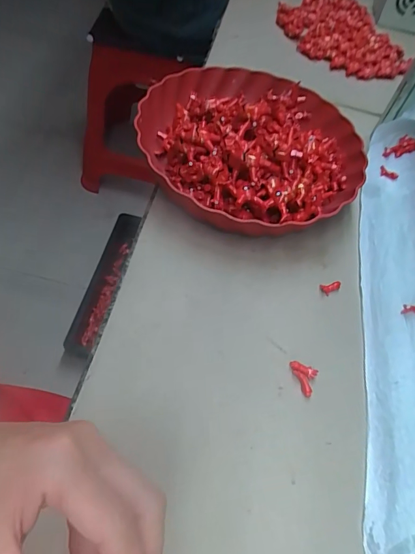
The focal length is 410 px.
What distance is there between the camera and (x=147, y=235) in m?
0.40

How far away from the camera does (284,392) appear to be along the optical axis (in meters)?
0.33

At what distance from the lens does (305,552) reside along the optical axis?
0.28 meters

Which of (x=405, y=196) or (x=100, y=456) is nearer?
(x=100, y=456)

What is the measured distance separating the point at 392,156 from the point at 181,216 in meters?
0.27

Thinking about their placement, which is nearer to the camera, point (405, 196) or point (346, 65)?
point (405, 196)

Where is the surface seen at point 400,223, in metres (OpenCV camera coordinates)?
(0.204, -0.057, 0.438)

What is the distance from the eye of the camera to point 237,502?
0.28 meters

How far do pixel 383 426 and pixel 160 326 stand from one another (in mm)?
193

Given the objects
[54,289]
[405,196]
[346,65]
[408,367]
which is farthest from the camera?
[54,289]

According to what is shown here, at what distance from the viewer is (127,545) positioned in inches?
6.63

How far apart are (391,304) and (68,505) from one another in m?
0.32

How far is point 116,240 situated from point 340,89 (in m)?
0.82

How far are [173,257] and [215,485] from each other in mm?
195

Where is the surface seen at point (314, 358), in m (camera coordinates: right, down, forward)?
(0.091, 0.070, 0.353)

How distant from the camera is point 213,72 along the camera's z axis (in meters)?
0.47

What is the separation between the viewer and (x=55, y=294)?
1.16 m

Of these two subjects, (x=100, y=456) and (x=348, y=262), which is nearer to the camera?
(x=100, y=456)

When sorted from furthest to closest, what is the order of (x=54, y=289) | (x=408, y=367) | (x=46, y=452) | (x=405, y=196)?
1. (x=54, y=289)
2. (x=405, y=196)
3. (x=408, y=367)
4. (x=46, y=452)

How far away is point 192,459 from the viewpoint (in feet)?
0.96

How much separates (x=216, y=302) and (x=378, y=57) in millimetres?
505

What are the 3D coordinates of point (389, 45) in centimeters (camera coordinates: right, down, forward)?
(28.5, -36.3, 64.8)

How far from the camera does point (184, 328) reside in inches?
13.89
